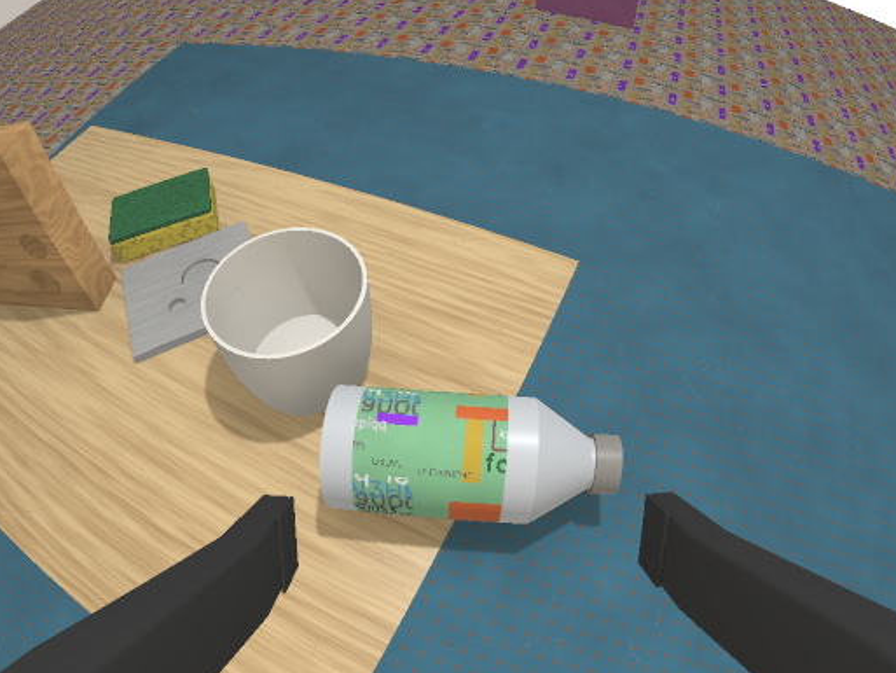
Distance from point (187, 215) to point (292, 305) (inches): 5
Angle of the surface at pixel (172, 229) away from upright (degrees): 2
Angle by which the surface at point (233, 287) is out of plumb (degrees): 2
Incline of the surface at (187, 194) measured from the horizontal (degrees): 0
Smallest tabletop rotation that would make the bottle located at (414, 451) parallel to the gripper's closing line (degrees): 5
